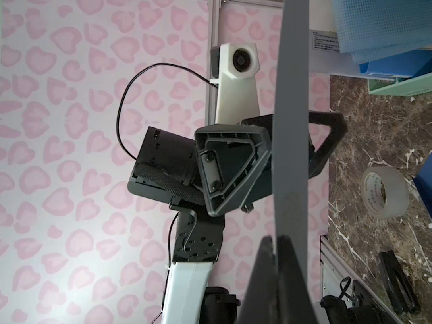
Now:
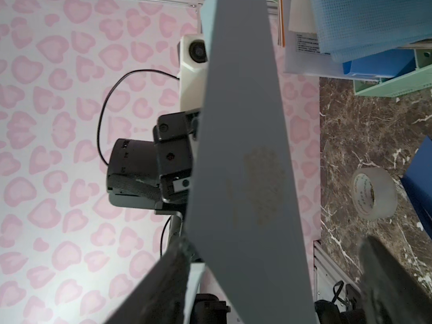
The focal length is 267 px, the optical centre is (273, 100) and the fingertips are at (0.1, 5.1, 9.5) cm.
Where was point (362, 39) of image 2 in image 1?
[383, 40]
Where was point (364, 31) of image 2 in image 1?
[386, 31]
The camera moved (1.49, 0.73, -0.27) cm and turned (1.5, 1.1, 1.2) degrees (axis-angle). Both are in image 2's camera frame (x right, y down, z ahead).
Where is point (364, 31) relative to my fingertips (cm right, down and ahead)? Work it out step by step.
In image 1: (386, 31)
Lens distortion: small
With the camera's turn undone = (386, 31) rotated by (-1.5, -1.1, -1.2) degrees = (378, 37)
Parallax in x = 378 - 364 = 14 px
Pixels from centre = 378 - 273 = 105 px
Depth = (focal length * move right - pixels from centre * move ahead) / parallax = (267 * 1.49 - 105 * (-0.27)) / 14 = (397.83 - (-28.35)) / 14 = 426.18 / 14 = 30.4 cm
Right of the camera ≈ 10.4 cm
Down from the camera ≈ -7.3 cm
Offset = (right, down, depth) - fingertips = (10.4, -7.3, 30.4) - (0.1, 5.1, 9.5) = (10.3, -12.4, 20.9) cm
Between the fingers? no
